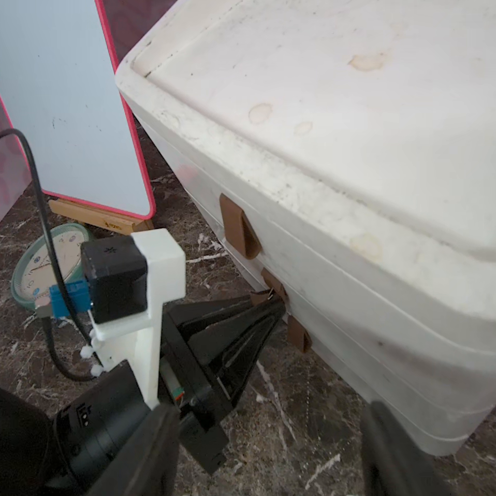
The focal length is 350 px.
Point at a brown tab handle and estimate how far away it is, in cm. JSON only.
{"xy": [241, 236], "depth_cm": 19.1}
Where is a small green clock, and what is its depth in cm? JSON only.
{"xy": [34, 277], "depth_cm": 49.0}
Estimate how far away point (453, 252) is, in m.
0.096
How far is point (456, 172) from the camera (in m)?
0.122
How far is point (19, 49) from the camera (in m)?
0.431
